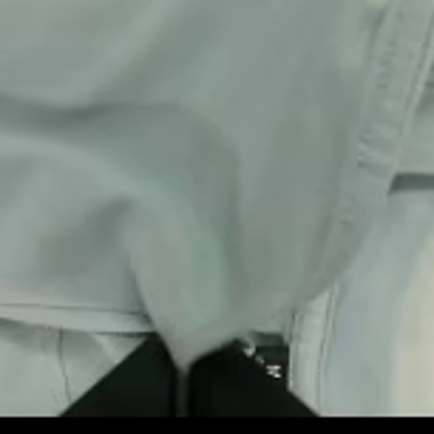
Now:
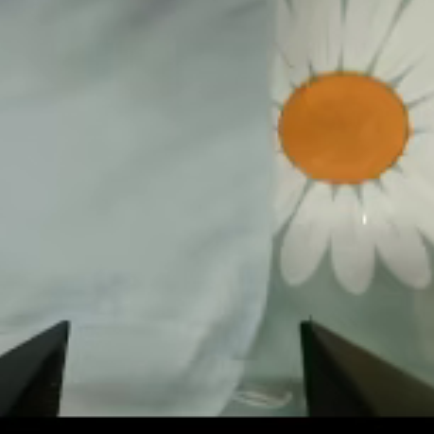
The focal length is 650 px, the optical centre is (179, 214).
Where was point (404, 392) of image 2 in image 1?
on the gripper
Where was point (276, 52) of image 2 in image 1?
out of view
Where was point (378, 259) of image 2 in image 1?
out of view
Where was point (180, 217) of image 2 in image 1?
out of view
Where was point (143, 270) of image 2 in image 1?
out of view
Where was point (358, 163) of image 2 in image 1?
out of view
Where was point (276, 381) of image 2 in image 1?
out of view
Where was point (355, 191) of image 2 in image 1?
out of view
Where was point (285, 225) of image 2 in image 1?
out of view
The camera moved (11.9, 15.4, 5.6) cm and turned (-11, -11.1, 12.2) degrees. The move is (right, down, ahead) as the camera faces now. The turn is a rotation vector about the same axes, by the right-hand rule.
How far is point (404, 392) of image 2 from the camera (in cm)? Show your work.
Match in image 1: it moves with the camera, so can't triangulate
Depth by eye ≈ 14.2 cm
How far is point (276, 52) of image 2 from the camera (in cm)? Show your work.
Match in image 1: out of view, so can't triangulate
Depth by eye ≈ 20.3 cm
